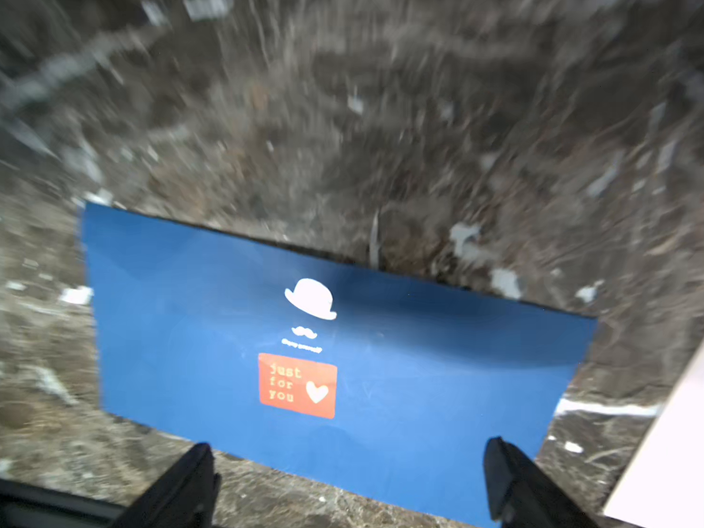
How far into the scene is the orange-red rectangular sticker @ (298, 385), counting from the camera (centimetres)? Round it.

15 centimetres

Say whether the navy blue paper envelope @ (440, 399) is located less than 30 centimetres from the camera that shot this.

Yes

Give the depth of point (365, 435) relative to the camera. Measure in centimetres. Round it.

15 centimetres

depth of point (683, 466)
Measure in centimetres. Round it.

13 centimetres

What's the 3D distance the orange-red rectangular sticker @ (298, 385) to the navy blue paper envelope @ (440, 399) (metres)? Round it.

0.07 metres

